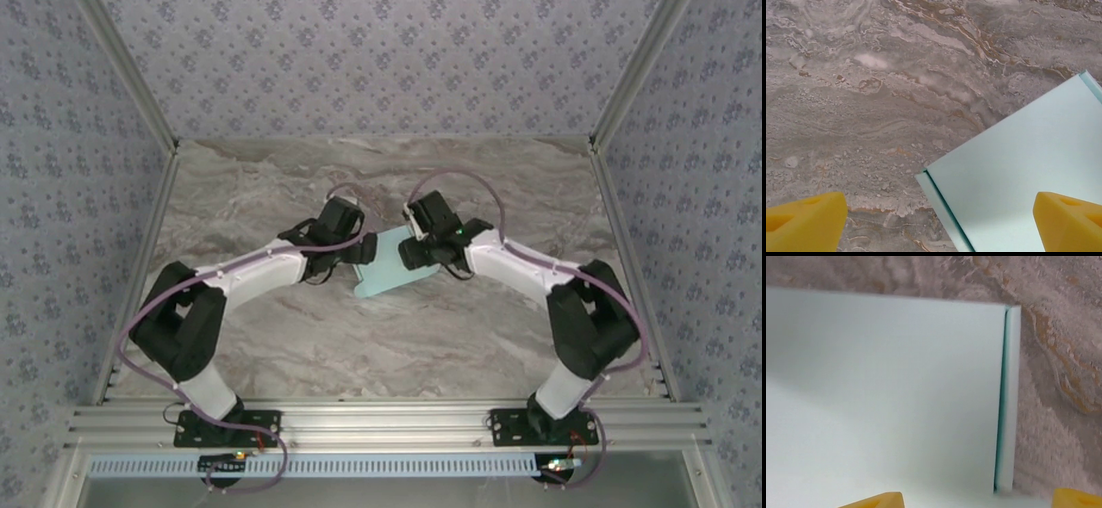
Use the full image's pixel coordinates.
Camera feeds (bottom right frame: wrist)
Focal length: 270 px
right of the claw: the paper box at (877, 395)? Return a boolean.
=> false
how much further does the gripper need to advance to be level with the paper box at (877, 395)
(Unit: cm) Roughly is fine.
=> 6
